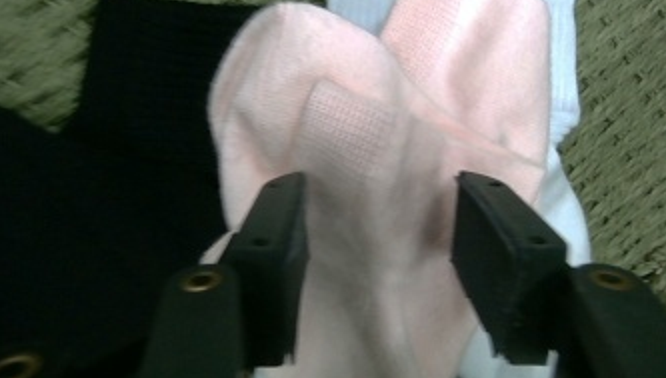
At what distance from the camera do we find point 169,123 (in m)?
0.138

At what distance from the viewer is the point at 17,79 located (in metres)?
0.140

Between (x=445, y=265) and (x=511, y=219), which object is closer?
(x=511, y=219)

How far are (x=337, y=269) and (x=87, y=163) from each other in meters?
0.076

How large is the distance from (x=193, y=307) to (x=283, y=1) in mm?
127

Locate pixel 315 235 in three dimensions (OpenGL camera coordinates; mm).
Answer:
(-4, -10, -96)

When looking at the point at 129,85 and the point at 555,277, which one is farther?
the point at 129,85

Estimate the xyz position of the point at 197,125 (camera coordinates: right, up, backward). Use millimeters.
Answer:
(-44, 21, -140)

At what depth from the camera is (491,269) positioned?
76 mm

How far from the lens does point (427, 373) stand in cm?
9.5

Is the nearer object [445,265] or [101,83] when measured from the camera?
[445,265]

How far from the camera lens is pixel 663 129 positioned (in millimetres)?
187

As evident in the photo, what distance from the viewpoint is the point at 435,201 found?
3.59 inches

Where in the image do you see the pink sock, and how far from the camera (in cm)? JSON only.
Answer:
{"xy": [387, 141], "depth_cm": 8.8}

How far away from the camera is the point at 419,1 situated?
12.3cm

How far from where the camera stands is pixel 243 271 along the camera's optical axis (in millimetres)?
69

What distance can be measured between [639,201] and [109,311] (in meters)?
0.210

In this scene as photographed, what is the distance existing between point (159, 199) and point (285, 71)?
5.6 centimetres
